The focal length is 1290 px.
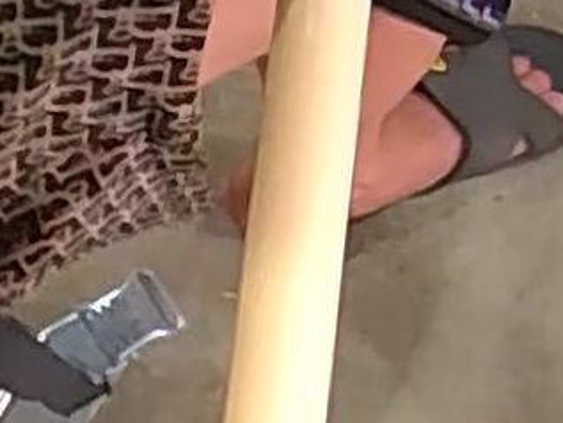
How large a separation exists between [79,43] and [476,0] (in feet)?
0.418

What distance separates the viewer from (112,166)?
465 millimetres

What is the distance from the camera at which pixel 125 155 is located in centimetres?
46.5

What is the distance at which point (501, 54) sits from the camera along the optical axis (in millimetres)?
889

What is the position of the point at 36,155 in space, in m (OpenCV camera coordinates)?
(-0.087, -0.020, 0.452)

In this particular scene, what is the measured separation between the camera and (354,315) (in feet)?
2.879

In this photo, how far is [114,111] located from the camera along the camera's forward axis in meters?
0.445

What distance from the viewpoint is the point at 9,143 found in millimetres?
428

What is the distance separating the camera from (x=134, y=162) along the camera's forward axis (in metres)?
0.473

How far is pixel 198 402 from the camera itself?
33.91 inches

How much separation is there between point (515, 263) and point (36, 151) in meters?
0.506

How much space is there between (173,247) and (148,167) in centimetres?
39.3

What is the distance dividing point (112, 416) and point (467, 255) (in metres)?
0.260

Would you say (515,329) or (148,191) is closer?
(148,191)

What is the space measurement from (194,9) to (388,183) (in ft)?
1.384

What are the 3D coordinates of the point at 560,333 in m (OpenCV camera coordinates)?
(0.183, 0.079, 0.885)

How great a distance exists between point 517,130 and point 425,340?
155mm

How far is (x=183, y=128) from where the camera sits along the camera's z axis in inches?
18.02

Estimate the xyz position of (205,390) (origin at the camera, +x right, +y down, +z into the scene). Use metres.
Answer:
(-0.051, 0.117, 0.865)
